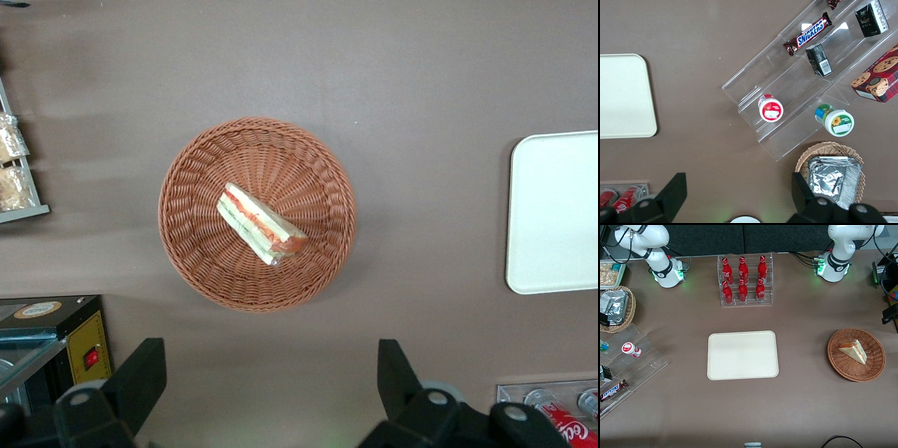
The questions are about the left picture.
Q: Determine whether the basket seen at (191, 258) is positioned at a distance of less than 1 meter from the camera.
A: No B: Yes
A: B
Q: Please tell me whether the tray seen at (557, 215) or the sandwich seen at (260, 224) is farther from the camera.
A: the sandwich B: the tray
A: B
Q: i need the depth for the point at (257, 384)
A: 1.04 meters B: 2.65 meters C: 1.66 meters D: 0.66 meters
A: D
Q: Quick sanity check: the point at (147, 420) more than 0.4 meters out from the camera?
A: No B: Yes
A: B
